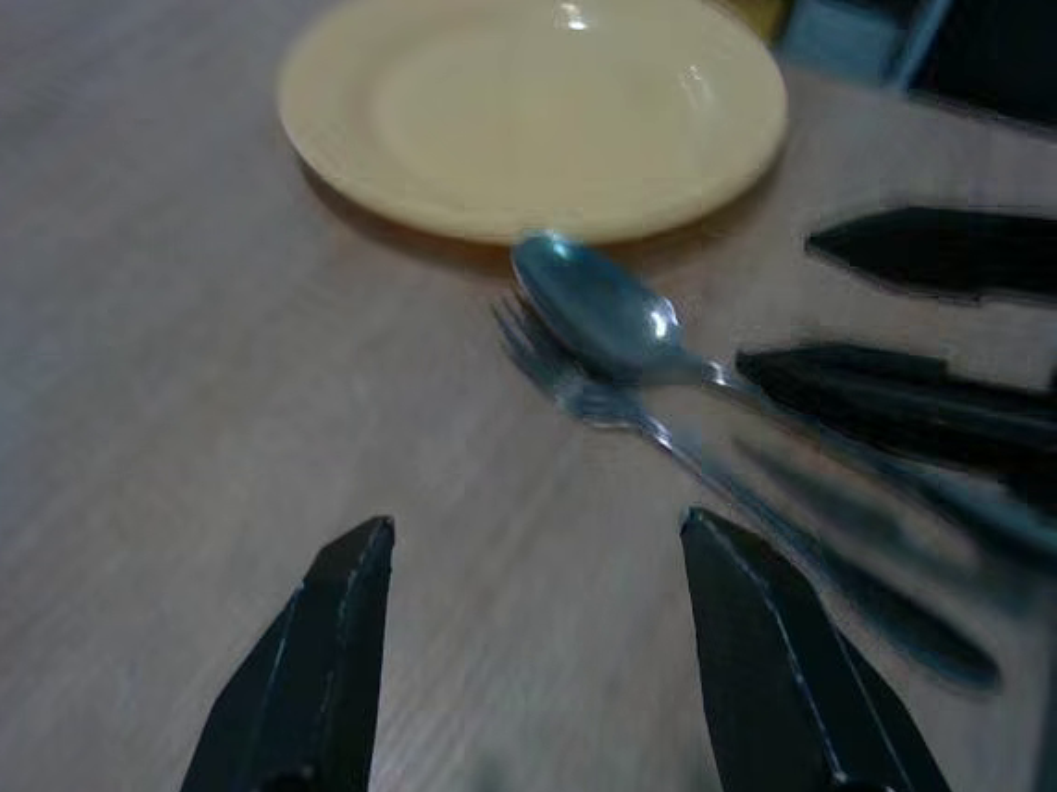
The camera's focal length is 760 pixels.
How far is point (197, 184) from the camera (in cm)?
29.1
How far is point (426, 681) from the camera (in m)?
0.179
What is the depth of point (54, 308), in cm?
25.3
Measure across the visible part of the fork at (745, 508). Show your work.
Physical size ~ 16.3 cm
Edges: (499, 324), (988, 690)
Size in pixels = sqrt((988 - 499)**2 + (690 - 324)**2) = 611 px
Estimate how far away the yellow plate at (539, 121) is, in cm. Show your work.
Physical size ~ 19.5 cm
Edges: (284, 121), (785, 121)
Size in pixels = 785 - 284 = 501 px
Depth = focal length * physical size / size in pixels = 760 * 19.5 / 501 = 29.6 cm
